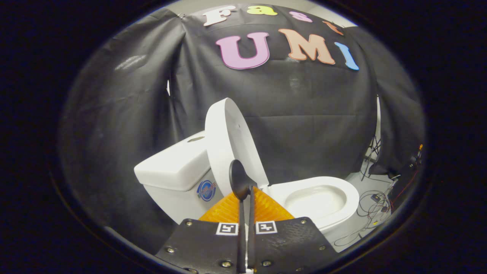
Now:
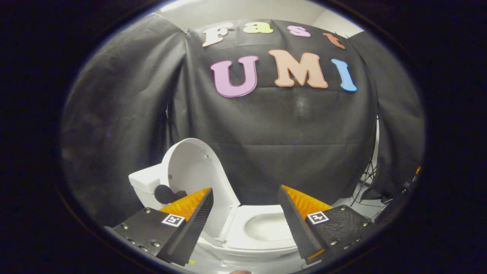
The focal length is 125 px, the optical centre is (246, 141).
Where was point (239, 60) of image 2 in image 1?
[249, 35]
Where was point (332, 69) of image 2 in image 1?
[336, 50]
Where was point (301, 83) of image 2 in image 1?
[312, 58]
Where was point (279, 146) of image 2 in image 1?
[296, 117]
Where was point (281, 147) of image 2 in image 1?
[299, 118]
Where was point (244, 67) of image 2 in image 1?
[254, 42]
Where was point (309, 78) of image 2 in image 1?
[318, 54]
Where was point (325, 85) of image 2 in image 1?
[333, 62]
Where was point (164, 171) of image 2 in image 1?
[217, 135]
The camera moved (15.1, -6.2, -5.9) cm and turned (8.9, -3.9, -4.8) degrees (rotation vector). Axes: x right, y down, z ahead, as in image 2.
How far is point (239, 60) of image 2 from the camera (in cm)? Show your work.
In image 1: (249, 35)
Lens distortion: too large to triangulate
Depth by eye: about 65.4 cm
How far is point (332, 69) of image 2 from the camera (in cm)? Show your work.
In image 1: (336, 50)
Lens distortion: too large to triangulate
Depth by eye: about 56.0 cm
